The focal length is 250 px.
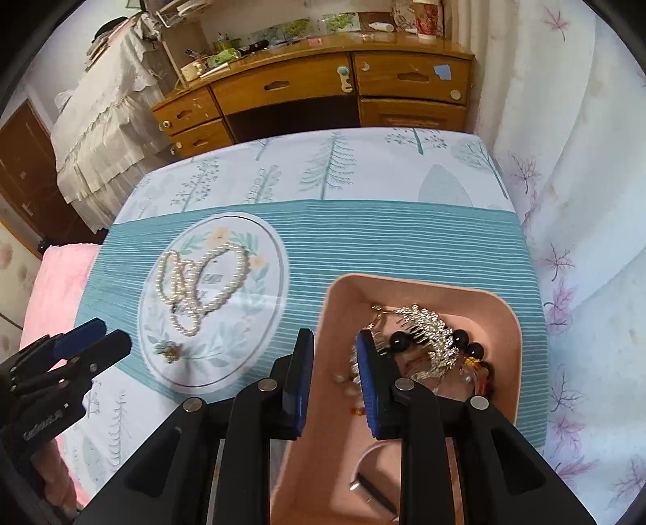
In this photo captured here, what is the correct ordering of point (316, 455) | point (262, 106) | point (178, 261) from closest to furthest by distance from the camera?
1. point (316, 455)
2. point (178, 261)
3. point (262, 106)

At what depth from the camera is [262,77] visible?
0.58 metres

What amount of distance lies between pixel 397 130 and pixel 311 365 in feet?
1.13

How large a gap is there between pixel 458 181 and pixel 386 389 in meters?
0.26

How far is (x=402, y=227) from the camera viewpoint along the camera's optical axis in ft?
0.75

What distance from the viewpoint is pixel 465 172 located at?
25.2 cm

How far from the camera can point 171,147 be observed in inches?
34.61

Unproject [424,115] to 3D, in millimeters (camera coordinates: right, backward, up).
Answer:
(294, -627, 517)

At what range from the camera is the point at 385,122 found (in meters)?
0.69

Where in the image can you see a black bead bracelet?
(464, 343)

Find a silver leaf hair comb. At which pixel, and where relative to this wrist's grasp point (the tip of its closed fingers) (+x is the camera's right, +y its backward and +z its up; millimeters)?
(424, 335), offset (62, -30, -4)

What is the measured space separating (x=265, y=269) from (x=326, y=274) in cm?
6.1

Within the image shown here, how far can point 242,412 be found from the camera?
63 mm

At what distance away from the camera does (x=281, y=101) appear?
26.36 inches

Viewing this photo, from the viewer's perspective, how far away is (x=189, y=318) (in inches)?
8.69

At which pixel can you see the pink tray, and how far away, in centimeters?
[420, 287], 15.2 centimeters

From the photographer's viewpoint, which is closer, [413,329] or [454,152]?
[413,329]

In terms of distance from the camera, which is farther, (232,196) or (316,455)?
(232,196)

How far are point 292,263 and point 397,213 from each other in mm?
115

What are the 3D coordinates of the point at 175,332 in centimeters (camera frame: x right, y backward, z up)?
(-16.4, -21.6, -5.8)
